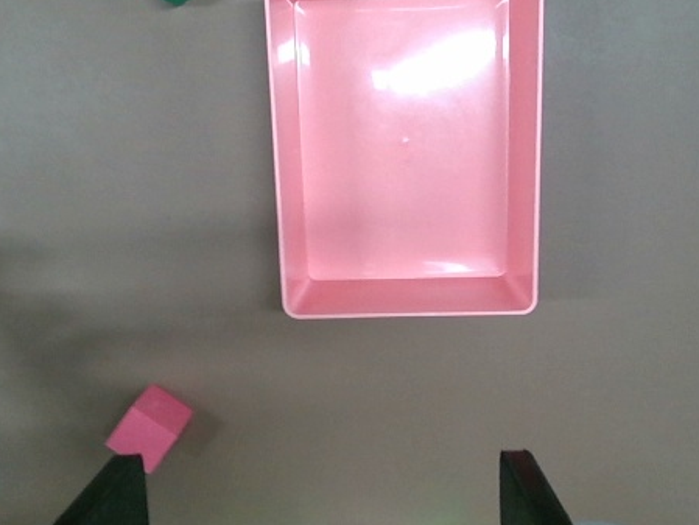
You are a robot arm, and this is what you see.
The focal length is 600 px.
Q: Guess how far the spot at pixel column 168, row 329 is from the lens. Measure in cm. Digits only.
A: 70.7
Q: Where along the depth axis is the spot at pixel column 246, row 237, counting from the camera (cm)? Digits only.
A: 67.3
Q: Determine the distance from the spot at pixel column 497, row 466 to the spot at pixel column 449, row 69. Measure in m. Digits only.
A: 0.460
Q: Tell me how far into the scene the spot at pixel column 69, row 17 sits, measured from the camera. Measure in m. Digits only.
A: 0.628
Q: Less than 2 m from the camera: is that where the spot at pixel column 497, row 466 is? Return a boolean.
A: True
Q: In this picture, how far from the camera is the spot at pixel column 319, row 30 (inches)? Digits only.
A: 24.2
